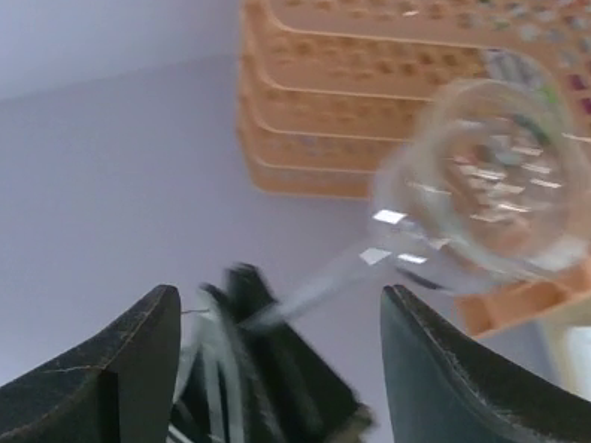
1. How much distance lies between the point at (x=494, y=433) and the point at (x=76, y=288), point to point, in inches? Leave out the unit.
28.7
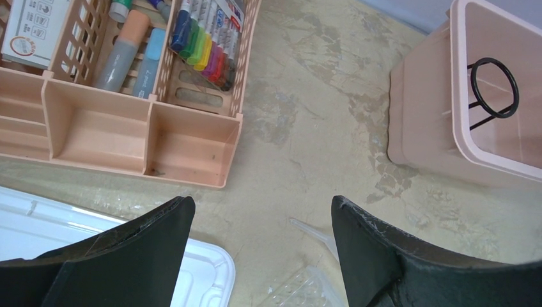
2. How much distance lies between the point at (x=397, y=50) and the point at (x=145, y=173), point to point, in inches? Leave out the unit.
17.7
